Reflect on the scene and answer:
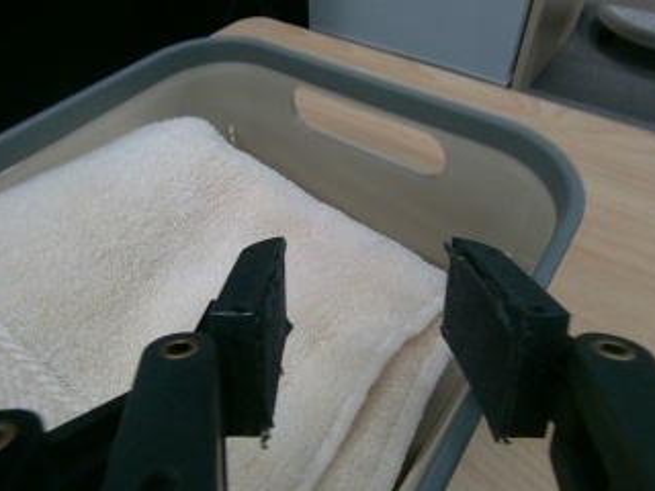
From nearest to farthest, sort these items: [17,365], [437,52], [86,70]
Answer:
[17,365] < [86,70] < [437,52]

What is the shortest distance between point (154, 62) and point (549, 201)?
0.180 m

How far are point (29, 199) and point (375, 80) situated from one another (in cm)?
14.1

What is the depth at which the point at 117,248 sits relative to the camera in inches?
6.32

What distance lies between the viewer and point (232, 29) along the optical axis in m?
0.425

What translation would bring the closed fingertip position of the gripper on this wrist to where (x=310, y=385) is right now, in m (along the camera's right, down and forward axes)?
(-0.015, 0.039, 0.031)

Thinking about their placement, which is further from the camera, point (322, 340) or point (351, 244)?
point (351, 244)

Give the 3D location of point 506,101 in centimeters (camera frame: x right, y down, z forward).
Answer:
(13.1, -10.6, 32.4)

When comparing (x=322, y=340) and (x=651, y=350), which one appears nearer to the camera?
(x=322, y=340)

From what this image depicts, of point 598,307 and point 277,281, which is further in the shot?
point 598,307

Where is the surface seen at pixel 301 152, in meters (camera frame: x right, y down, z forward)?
(-0.013, -0.049, 0.233)

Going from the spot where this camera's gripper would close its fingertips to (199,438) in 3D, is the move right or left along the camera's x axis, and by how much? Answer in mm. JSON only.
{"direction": "left", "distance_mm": 24}

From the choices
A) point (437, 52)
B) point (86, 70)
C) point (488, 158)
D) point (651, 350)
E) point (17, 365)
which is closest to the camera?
point (17, 365)

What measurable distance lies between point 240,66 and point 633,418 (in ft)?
0.705

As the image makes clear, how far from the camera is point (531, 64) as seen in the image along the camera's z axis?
50.05 inches

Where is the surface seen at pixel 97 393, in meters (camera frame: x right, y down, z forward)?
(-0.066, 0.042, 0.127)

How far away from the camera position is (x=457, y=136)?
17.0 cm

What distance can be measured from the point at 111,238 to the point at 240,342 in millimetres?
113

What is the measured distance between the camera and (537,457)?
0.550 feet

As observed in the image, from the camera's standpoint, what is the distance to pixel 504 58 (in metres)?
1.230

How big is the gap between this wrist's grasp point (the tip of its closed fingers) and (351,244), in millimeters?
61

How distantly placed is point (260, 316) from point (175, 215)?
111 mm

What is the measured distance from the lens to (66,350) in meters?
0.142

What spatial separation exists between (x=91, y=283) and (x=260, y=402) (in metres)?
0.107

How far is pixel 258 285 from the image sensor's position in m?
0.080

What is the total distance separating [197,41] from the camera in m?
0.215

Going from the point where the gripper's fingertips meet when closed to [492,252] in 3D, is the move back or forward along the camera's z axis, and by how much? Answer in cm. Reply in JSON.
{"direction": "back", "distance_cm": 2.0}
